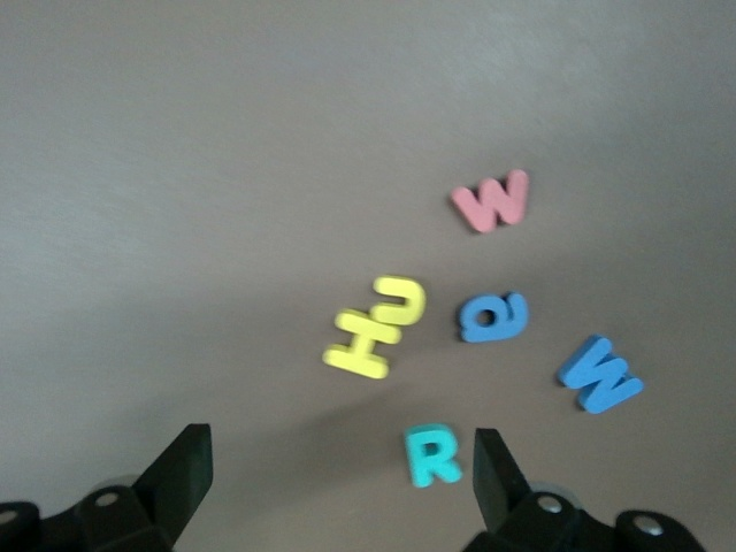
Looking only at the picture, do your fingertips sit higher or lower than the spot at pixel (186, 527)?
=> higher
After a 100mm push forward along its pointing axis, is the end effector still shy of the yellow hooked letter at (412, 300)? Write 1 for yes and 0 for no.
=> 0
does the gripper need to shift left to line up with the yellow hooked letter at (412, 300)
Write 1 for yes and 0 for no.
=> 0
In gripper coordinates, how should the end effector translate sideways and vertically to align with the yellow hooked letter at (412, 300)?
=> right by 30mm, up by 47mm
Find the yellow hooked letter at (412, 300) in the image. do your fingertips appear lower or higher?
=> lower
